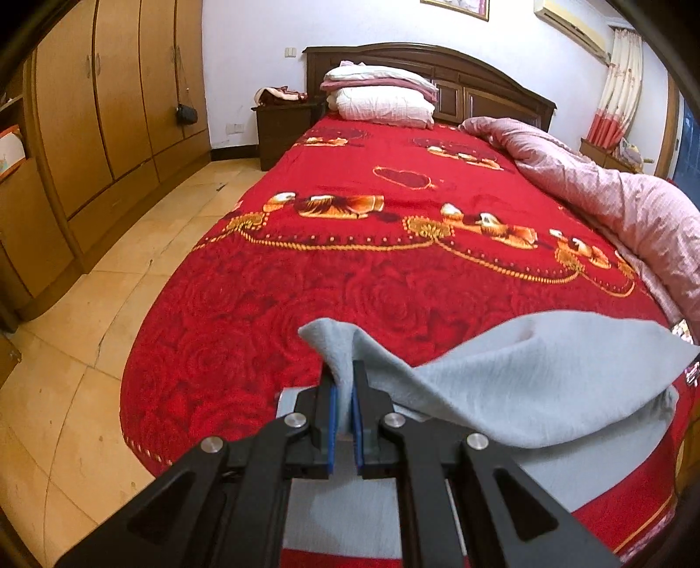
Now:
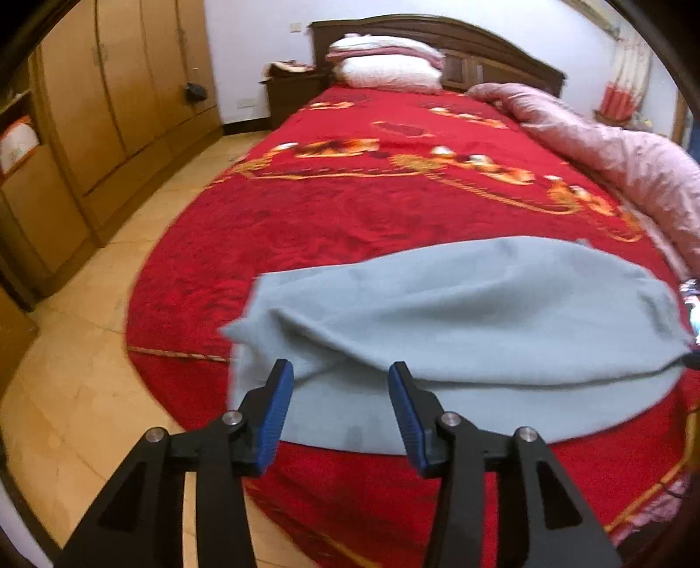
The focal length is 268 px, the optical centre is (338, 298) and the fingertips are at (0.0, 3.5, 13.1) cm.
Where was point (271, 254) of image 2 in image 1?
[284, 361]
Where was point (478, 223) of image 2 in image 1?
[495, 313]
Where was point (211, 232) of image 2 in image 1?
[211, 318]
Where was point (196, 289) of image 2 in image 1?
[201, 400]
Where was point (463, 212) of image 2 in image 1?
[479, 297]
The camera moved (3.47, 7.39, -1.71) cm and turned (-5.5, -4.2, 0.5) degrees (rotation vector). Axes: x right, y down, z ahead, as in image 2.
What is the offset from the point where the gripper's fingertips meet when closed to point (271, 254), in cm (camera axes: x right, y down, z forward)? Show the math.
Match in image 1: (284, 361)
Lens distortion: small
Corrected for the turn = (284, 361) rotated by (5.5, 4.2, -0.5) degrees = (305, 334)
Shift in y = 334 - 254 = 80 px
Pixels from centre = 334 - 298 = 36 px
Depth = (focal length * move down - pixels from centre * move ahead) / shift = (268 * 7.39 - 36 * (-1.71)) / 80 = (1980.52 - (-61.56)) / 80 = 2042.08 / 80 = 25.5 cm
Right of the camera ≈ -6.6 cm
Down from the camera ≈ -4.4 cm
Offset = (right, down, depth) - fingertips = (-6.6, -4.4, 25.5) - (0.0, 3.5, 13.1) = (-6.6, -7.9, 12.4) cm
Between the fingers? no
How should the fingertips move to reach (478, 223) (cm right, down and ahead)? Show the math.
Match in image 1: (495, 313)
Lens distortion: too large to triangulate
Depth by eye ≈ 26.4 cm
Right of the camera ≈ 15.8 cm
Down from the camera ≈ -8.4 cm
Offset = (right, down, depth) - fingertips = (15.8, -8.4, 26.4) - (0.0, 3.5, 13.1) = (15.8, -11.9, 13.3) cm
Between the fingers? no
